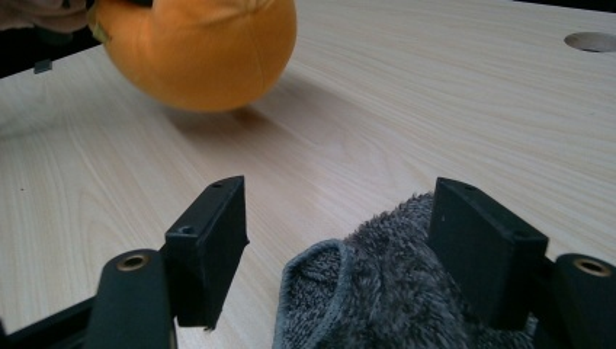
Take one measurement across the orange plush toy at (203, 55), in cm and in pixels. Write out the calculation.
True span ≈ 12.9 cm
Endpoints: (109, 55), (289, 55)
Span in the image = 289 - 109 = 180 px
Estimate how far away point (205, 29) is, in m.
0.193
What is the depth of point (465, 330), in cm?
10.2
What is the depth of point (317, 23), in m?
0.445
